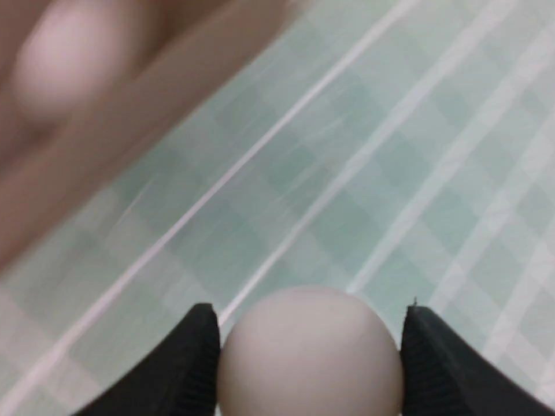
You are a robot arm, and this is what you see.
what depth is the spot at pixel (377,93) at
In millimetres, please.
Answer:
About 240 millimetres from the camera.
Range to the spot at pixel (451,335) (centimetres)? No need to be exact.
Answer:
Looks like 10 centimetres.
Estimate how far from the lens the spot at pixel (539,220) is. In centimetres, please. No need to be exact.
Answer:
It's 26 centimetres away.
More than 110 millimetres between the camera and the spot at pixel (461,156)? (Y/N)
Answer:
Y.
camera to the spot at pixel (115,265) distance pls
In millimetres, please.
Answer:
189 millimetres, roughly.
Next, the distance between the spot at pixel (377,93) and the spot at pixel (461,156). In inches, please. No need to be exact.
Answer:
~2 inches
